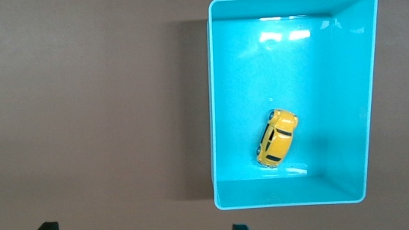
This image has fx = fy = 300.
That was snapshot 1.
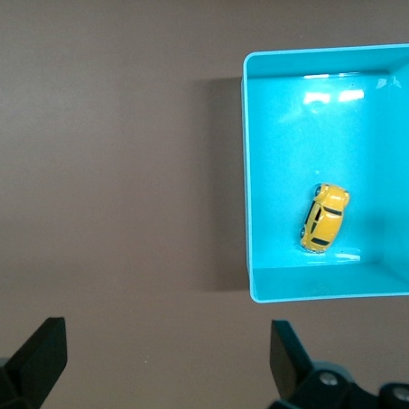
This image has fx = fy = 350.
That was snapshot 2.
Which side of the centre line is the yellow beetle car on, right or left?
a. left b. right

b

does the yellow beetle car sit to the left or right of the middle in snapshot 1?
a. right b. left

a

